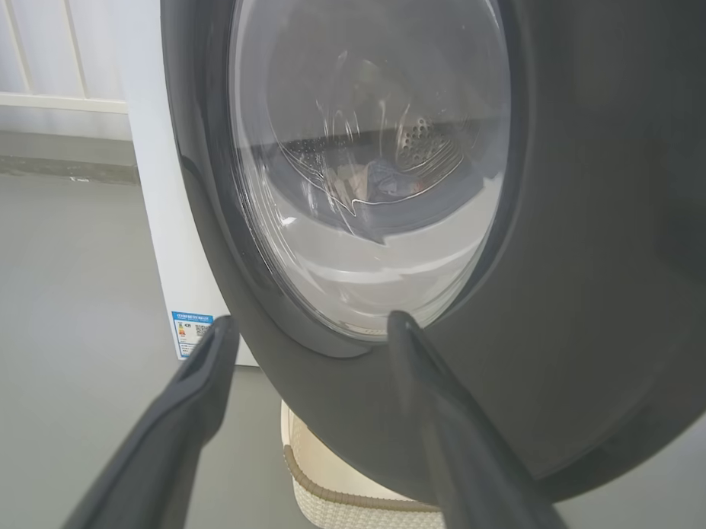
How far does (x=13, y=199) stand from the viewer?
3.589 ft

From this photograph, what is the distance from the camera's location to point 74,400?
560 millimetres

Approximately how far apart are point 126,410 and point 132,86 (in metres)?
0.480

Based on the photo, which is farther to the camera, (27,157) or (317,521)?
(27,157)

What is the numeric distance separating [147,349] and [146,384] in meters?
0.086

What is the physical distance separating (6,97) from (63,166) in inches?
13.76

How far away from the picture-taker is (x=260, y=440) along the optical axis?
0.561 m

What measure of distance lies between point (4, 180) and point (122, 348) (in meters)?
1.062

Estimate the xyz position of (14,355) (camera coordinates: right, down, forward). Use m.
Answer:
(-0.618, 0.165, 0.613)

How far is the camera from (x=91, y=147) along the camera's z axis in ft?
4.357

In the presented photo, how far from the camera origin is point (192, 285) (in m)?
0.554

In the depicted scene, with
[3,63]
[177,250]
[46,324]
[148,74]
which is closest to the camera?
[148,74]

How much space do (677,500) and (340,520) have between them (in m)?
0.564

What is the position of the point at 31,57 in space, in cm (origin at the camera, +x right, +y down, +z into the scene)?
(-108.6, -70.8, 117.1)

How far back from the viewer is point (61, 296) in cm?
75.7

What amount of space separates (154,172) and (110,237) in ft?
2.182

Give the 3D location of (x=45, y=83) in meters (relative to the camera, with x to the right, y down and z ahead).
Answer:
(-1.073, -0.639, 1.217)

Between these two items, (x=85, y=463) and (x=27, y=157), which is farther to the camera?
(x=27, y=157)

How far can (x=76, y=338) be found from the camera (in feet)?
2.191

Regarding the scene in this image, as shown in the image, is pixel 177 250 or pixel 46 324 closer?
pixel 177 250

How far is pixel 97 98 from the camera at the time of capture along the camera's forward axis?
1253mm

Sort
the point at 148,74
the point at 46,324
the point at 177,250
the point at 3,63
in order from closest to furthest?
the point at 148,74
the point at 177,250
the point at 46,324
the point at 3,63

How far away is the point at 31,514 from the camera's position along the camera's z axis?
41.8 centimetres
